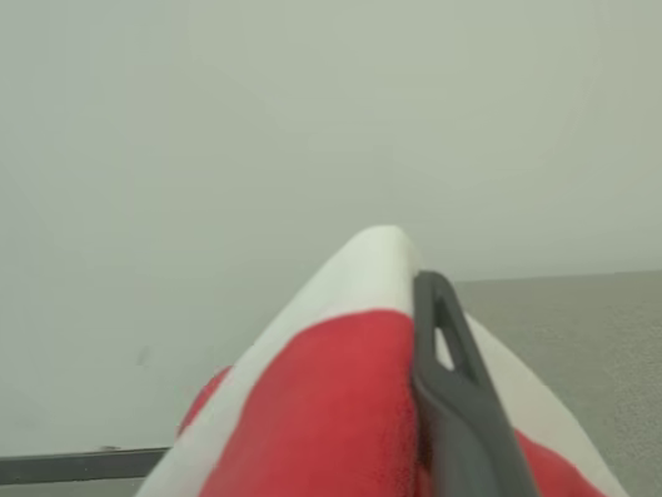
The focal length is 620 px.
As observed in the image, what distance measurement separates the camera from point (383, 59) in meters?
0.57

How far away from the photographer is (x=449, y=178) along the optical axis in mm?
620

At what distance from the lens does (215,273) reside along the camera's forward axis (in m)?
0.69

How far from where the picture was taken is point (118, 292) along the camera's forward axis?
713mm

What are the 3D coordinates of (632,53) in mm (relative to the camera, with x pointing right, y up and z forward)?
(276, 179, 547)

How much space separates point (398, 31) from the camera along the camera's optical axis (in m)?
0.56

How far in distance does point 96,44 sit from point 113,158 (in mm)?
110

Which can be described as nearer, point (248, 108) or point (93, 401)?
point (248, 108)

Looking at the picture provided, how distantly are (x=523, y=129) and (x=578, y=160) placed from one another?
6.6cm

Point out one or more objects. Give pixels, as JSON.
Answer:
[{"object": "cloth", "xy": [324, 426]}]

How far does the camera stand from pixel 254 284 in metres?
0.70

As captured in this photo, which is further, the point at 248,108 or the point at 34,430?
the point at 34,430

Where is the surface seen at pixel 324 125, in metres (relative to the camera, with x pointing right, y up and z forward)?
(-0.004, 0.119, 0.605)

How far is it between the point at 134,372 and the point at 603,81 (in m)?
0.61

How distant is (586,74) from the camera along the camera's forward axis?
560 millimetres

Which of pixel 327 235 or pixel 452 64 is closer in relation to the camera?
pixel 452 64

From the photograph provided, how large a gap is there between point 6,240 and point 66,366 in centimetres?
17.2

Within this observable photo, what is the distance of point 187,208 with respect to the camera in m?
0.66
